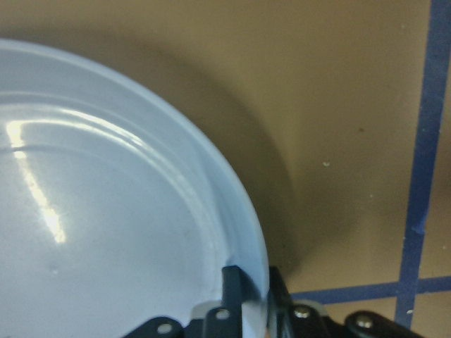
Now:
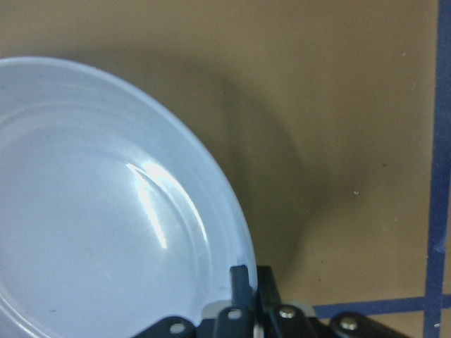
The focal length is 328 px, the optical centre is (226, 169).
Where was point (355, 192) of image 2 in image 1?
[325, 163]
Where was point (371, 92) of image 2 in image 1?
[350, 35]
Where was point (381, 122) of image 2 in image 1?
[360, 76]
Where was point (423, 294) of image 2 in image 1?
[397, 279]
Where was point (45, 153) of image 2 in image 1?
out of view
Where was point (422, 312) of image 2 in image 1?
[395, 298]
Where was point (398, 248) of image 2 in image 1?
[373, 230]
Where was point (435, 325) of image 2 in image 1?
[407, 312]
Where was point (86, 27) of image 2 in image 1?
out of view
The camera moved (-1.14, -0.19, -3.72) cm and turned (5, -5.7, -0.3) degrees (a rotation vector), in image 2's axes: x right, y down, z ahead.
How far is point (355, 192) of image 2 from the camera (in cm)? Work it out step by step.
Match in image 1: (325, 163)
Lens distortion: small
Without the rotation = (325, 163) rotated by (-5, 5.7, 0.3) degrees = (362, 193)
Parallax in x = 362 - 355 = 7 px, too small to triangulate
Depth by eye ≈ 17.2 cm
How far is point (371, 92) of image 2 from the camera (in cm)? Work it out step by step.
Match in image 1: (350, 35)
Lens distortion: small
Without the rotation = (350, 35) rotated by (-5, 5.7, 0.3) degrees = (385, 63)
Parallax in y = 63 - 92 = -29 px
Pixels from centre = 63 - 169 = -106 px
Depth = (focal length × move down - pixels from centre × move ahead) / parallax = (328 × (-0.19) - (-106) × (-3.72)) / (-29) = (-62.32 - 394.32) / (-29) = -456.64 / (-29) = 15.7 cm
